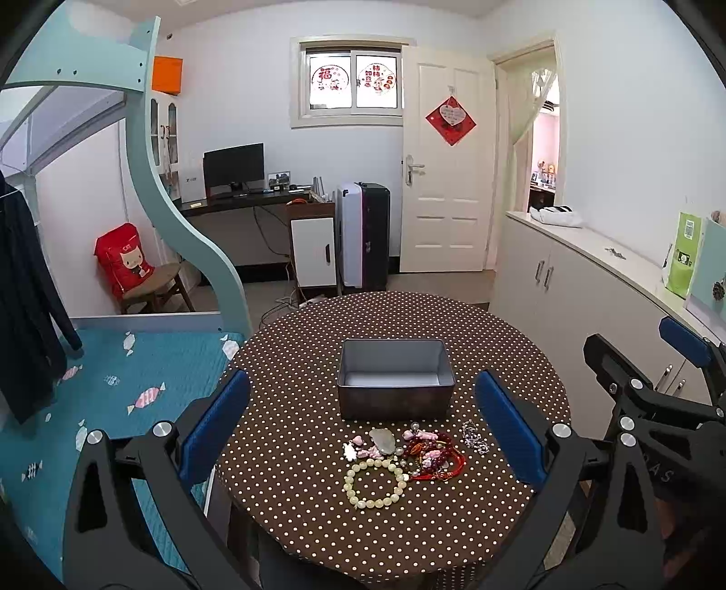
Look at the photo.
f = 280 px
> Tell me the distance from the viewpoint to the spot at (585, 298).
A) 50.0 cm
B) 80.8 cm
B)
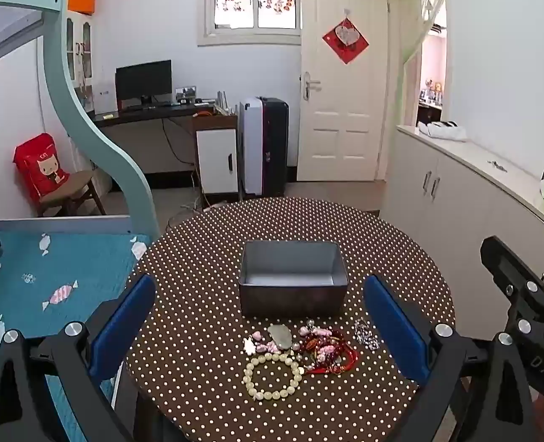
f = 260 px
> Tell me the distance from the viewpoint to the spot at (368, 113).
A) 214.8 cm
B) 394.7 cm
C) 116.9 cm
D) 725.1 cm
A)
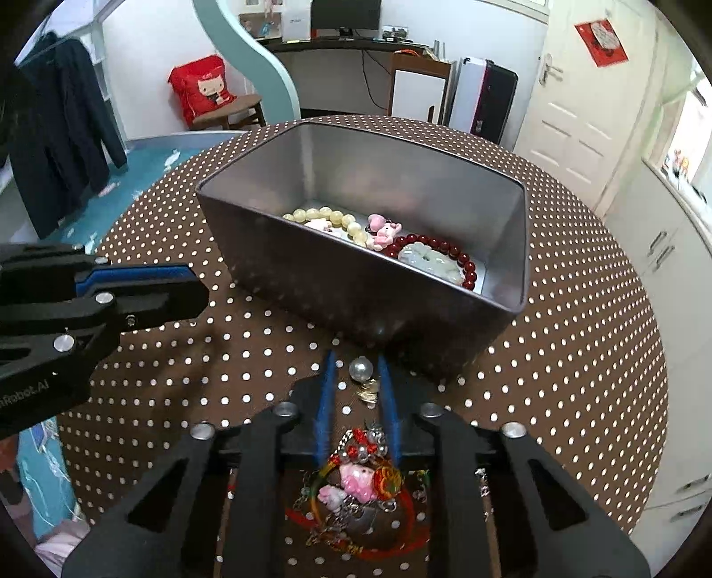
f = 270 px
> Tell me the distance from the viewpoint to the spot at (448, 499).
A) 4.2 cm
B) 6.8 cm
A)
